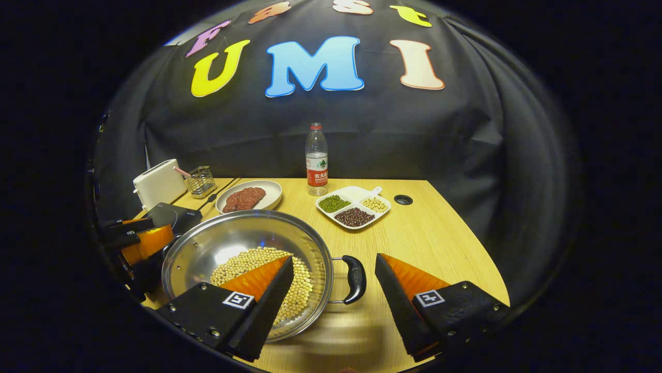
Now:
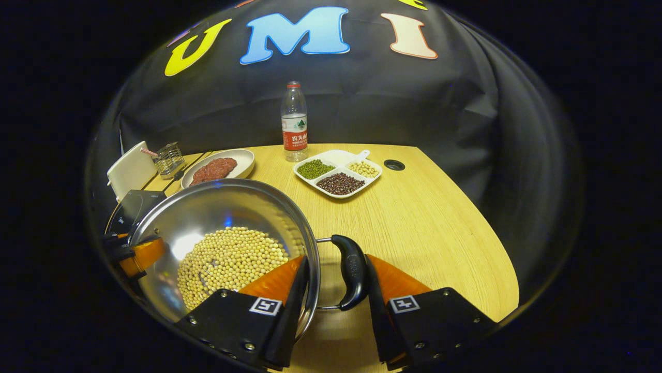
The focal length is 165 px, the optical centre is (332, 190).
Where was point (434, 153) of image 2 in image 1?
[443, 184]
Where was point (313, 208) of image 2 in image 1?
[331, 236]
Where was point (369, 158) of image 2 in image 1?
[381, 194]
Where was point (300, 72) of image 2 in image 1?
[320, 108]
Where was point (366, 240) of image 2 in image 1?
[371, 262]
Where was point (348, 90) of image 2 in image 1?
[363, 129]
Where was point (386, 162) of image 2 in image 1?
[395, 198]
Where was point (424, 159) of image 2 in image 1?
[432, 192]
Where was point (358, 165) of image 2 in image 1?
[370, 200]
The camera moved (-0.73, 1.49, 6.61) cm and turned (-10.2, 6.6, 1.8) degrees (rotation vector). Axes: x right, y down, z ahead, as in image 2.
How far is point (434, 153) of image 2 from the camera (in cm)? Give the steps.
In image 1: (443, 184)
Lens distortion: too large to triangulate
Depth ≈ 51.7 cm
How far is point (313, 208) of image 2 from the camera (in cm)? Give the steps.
In image 1: (331, 236)
Lens distortion: too large to triangulate
Depth ≈ 27.6 cm
